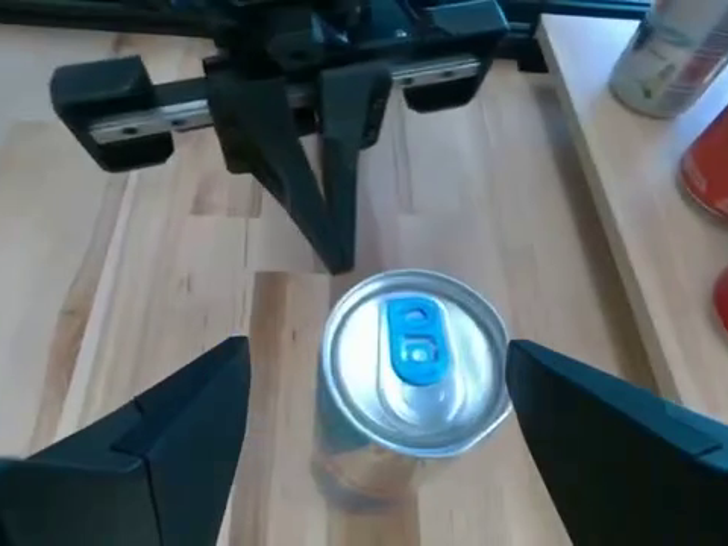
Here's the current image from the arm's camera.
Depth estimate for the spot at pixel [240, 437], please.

94 millimeters

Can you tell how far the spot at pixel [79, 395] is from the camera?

242 millimeters

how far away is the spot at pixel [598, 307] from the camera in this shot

305 millimeters

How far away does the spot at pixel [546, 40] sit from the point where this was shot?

373 millimeters

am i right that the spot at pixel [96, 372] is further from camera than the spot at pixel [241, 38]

yep

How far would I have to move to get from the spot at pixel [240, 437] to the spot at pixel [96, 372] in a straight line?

194 millimeters

